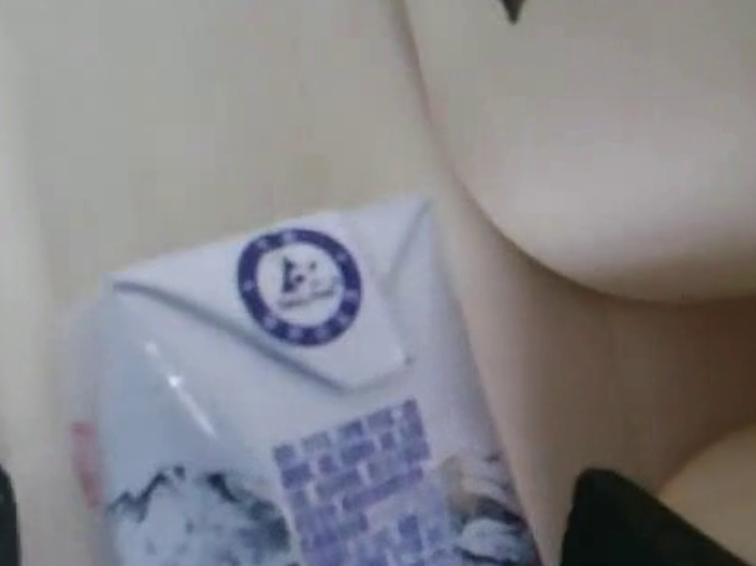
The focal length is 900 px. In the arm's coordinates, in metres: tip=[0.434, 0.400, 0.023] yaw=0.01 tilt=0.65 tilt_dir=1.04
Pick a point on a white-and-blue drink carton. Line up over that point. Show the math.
White-and-blue drink carton: at (321, 494)
Where the gripper would land: (295, 528)
Gap right in the image ≈ -0.010 m (measured in the arm's xy plane; from this camera angle, the point appears right of the landing spot)
Gap up in the image ≈ 0.005 m
Image right, in the arm's axes = (cos(yaw), sin(yaw)) = (cos(0.01), sin(0.01)) = (1.000, 0.010)
Image up, in the arm's axes = (-sin(yaw), cos(yaw)) = (-0.010, 1.000)
Move = gap right × image right + gap up × image up = -0.010 × (1.000, 0.010) + 0.005 × (-0.010, 1.000) = (-0.010, 0.005) m
Target = tip + move = (0.434, 0.400) + (-0.010, 0.005) = (0.424, 0.405) m
Distance to move = √((-0.010)² + 0.005²) = 0.011 m
Lined up before moving (within 0.02 m)? 0.011 < 0.02, so yes
